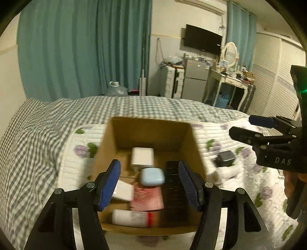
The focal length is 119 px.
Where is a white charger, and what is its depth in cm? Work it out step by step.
Pixel: (142, 156)
Edge pixels: (131, 158), (154, 158)
Size in the image = 154 - 131 = 23 px
Actual size ~ 5.5 cm
Distance from the camera = focal length * actual size / size in the image = 119 * 5.5 / 23 = 28.5 cm
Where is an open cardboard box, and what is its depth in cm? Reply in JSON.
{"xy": [109, 134], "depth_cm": 24.5}
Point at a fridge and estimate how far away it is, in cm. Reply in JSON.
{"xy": [195, 81], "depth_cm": 162.7}
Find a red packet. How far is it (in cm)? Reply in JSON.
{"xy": [147, 196], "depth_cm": 22.7}
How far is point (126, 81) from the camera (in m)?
2.02
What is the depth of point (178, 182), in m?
0.25
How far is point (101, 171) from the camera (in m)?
0.19
